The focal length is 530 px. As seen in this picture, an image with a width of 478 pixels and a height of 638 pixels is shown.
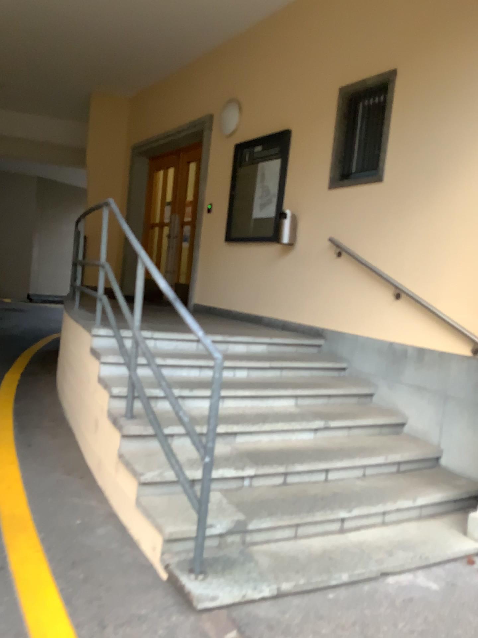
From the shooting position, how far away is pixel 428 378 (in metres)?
3.74

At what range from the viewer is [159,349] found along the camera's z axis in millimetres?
3959

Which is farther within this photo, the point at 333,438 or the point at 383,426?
the point at 383,426

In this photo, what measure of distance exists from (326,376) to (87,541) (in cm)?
231

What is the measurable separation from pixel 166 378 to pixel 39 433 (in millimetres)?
1283

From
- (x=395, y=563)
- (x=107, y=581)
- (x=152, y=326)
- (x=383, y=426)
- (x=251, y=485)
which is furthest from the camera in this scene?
(x=152, y=326)

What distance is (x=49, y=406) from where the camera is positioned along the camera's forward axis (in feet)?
15.5

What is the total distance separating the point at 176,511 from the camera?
2621 millimetres

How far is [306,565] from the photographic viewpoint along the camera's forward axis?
2510 mm

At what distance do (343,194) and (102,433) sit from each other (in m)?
2.87

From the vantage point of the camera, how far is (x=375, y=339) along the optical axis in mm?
4242

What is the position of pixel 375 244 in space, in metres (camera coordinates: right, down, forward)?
(1.12, -0.55, 4.28)

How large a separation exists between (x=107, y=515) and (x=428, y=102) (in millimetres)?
3577

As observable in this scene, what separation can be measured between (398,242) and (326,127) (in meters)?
1.43

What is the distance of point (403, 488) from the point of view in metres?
3.25

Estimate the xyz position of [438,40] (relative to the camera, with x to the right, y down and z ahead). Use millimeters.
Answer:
(1465, -1991, 3855)

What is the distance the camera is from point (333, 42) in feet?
15.7

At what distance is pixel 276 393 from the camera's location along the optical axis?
3.79m

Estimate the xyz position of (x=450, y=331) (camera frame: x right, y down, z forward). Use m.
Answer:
(1.47, 0.13, 3.65)

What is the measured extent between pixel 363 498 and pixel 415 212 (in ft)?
6.99

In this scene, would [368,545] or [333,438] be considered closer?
[368,545]

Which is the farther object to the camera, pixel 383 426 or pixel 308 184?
pixel 308 184

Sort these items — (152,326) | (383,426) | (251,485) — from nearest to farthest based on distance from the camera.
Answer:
(251,485)
(383,426)
(152,326)
